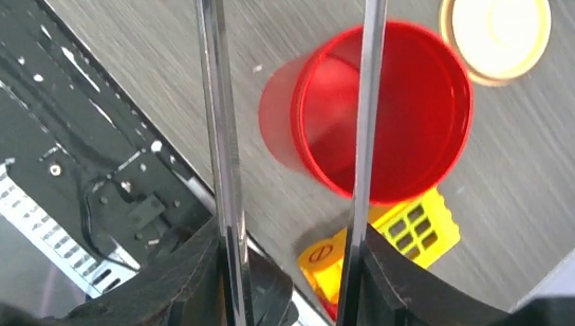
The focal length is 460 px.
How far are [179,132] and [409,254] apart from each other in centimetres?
22.2

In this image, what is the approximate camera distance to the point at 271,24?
389 mm

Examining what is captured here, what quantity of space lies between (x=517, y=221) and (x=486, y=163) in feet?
0.238

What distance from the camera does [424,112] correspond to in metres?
0.303

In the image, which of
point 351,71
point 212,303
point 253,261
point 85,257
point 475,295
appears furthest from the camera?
point 475,295

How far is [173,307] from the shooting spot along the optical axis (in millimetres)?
75

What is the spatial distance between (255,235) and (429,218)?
0.506 feet

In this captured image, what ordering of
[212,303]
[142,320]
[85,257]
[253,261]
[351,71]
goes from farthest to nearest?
[351,71]
[85,257]
[253,261]
[212,303]
[142,320]

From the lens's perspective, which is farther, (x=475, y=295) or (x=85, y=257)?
(x=475, y=295)

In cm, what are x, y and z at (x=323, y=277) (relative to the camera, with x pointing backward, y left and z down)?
(-36.1, -2.9, 9.1)

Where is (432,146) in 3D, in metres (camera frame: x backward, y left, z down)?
(-0.291, -0.094, -0.010)

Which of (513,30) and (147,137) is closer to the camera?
(147,137)

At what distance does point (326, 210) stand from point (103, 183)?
0.190m

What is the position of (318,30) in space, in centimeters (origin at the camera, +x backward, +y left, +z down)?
(-39.8, -2.7, -11.5)

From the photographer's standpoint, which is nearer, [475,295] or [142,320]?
[142,320]

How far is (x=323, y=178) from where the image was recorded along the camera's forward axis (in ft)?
0.846

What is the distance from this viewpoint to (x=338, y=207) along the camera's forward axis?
41.8cm

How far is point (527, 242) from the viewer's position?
1.520 ft

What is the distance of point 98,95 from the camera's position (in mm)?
367

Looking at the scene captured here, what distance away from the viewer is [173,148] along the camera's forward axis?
15.17 inches

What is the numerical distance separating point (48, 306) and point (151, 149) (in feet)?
0.500

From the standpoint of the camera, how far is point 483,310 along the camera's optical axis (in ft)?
0.243

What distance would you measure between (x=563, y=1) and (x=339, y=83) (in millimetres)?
247
